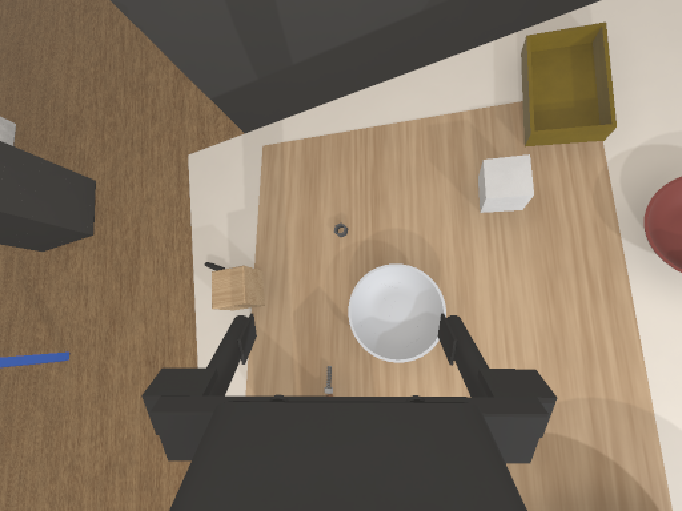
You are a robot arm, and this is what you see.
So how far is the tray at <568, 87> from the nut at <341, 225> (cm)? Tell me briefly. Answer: roughly 31.2 centimetres
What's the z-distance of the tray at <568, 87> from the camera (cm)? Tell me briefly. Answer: Approximately 36.2 centimetres.
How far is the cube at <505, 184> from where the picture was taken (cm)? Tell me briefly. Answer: 32.0 centimetres or so.
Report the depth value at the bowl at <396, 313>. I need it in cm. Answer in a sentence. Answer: It's 36.5 centimetres away.
